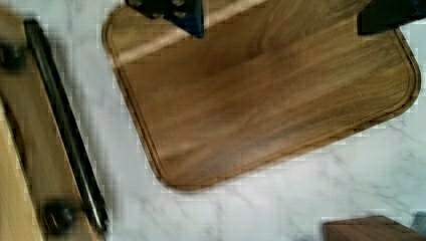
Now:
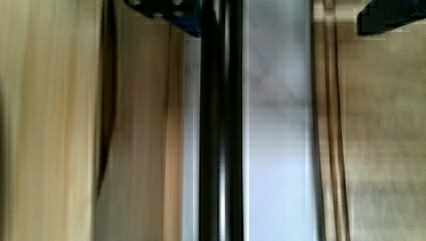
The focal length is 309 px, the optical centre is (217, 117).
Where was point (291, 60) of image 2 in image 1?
[113, 87]
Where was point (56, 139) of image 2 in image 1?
[4, 157]
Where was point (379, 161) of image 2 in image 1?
[160, 118]
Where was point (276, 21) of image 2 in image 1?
[99, 70]
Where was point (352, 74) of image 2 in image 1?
[137, 85]
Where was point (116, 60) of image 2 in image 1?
[16, 124]
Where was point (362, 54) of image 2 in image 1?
[138, 74]
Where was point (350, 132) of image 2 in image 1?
[144, 111]
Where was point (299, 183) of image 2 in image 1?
[136, 142]
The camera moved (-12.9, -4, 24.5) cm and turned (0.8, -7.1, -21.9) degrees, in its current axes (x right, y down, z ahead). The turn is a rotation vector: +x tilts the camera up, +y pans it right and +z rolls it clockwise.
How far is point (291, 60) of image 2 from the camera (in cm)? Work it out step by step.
Match in image 1: (113, 87)
Lens distortion: small
Corrected for the turn = (113, 87) rotated by (-0.8, 7.1, 21.9) degrees = (170, 64)
Parallax in x = 170 - 291 = -121 px
Pixels from centre = 170 - 217 = -47 px
Depth = (focal length * move right - pixels from centre * move ahead) / parallax = (309 * (-12.9) - (-47) * 24.5) / (-121) = (-3986.1 - (-1151.5)) / (-121) = -2834.6 / (-121) = 23.4 cm
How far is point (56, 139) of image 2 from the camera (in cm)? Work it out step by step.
Match in image 1: (4, 157)
Lens distortion: small
Corrected for the turn = (4, 157) rotated by (-0.8, 7.1, 21.9) degrees = (55, 89)
Parallax in y = 89 - 139 = -50 px
Pixels from centre = 89 - 117 = -28 px
Depth = (focal length * move down - pixels from centre * move ahead) / parallax = (309 * (-4) - (-28) * 24.5) / (-50) = (-1236 - (-686)) / (-50) = -550 / (-50) = 11.0 cm
